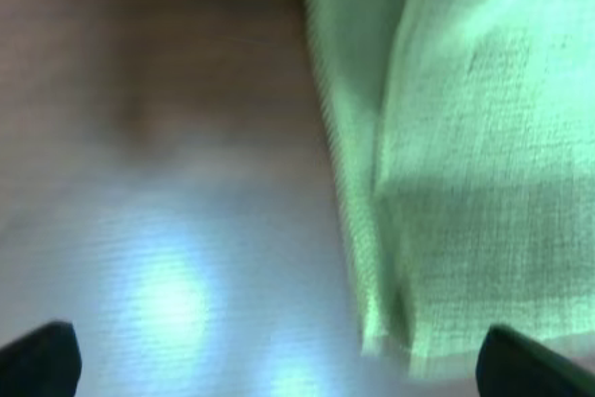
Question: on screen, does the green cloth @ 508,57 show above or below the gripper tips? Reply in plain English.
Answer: The green cloth @ 508,57 appears above the gripper tips in the image.

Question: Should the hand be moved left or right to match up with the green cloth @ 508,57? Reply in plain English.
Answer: The lateral correction needed for the green cloth @ 508,57 is to the right.

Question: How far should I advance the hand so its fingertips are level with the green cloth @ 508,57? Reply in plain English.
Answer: Along the gripper's pointing direction, the green cloth @ 508,57 lies ahead of the fingertips by 3.5 inches.

